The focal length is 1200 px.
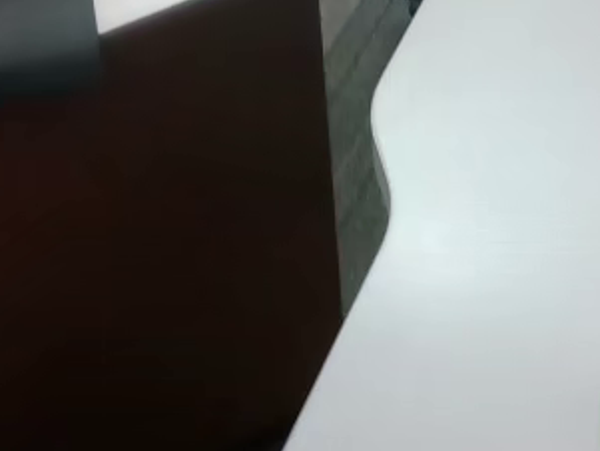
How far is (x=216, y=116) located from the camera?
2.687ft

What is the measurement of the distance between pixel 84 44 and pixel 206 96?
0.091 metres

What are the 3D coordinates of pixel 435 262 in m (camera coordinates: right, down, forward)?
(0.037, 0.010, 0.329)

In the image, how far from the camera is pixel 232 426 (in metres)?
1.064

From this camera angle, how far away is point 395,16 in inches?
61.97

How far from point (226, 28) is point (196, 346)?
0.986 feet

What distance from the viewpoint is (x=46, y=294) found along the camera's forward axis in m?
0.872

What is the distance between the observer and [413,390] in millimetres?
302

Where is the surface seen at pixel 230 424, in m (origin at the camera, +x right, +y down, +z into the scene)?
(-0.060, 0.172, 1.060)

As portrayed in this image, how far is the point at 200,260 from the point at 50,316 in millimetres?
115

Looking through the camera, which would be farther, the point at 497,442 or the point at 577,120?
the point at 577,120

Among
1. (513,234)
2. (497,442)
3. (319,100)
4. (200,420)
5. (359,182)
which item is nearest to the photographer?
(497,442)

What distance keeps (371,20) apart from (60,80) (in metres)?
0.861

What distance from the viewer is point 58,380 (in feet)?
3.071

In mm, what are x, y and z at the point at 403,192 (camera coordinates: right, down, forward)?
(30, -10, 348)

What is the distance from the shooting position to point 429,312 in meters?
0.318

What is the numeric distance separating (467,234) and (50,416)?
68.6cm

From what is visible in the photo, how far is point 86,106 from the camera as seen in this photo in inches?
30.56

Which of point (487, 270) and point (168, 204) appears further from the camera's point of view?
point (168, 204)

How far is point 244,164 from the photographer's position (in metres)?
0.860

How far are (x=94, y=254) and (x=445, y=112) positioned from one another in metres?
0.531

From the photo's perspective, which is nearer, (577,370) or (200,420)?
(577,370)

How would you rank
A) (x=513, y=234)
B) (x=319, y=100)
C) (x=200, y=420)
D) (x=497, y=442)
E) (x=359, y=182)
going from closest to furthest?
(x=497, y=442) < (x=513, y=234) < (x=319, y=100) < (x=200, y=420) < (x=359, y=182)
